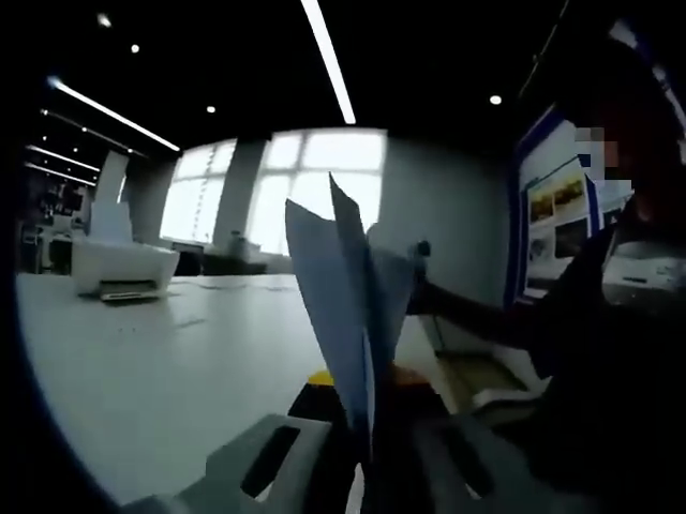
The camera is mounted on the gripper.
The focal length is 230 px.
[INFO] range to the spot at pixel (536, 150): 1.52 m
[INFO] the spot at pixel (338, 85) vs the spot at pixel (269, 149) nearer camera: The spot at pixel (338, 85)
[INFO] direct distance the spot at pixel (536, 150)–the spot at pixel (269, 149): 3.32 m
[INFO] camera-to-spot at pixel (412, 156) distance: 2.48 m
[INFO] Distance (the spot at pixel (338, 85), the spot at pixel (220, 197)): 2.37 m
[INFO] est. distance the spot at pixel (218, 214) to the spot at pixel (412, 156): 2.82 m
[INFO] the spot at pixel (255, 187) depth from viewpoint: 2.78 m
